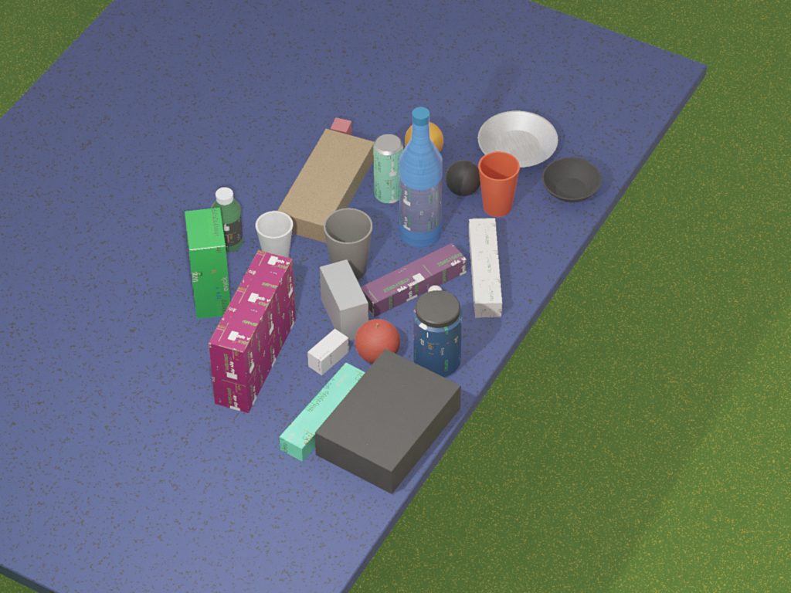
> Estimate the extra distance from the camera to the surface at column 464, row 439 compared with the ball at column 463, row 177. (in m)
0.72 m
> What depth does the camera see the surface at column 423, row 414 at? (in m)
3.96 m
> If I'm looking through this camera, how far away is the bottle at column 420, row 185? (in m)
4.17 m
> Range to the surface at column 397, row 336? (in m)
4.08 m
